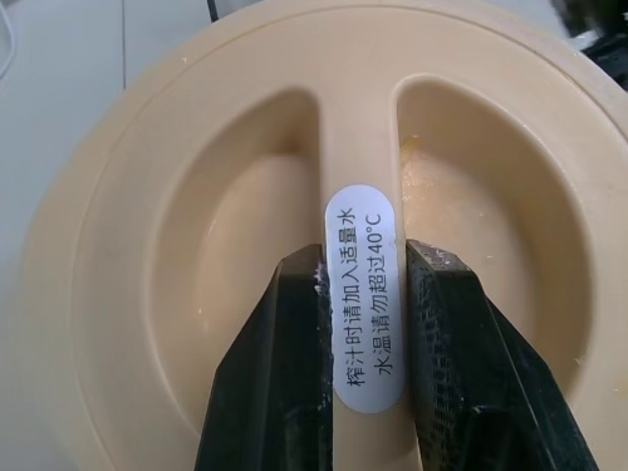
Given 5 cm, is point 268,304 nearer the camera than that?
no
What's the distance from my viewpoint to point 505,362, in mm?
65 mm
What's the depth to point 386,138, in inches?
4.0 in
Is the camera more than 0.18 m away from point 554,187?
no
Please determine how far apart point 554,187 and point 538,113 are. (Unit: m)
0.017 m
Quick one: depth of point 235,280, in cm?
11.7 cm
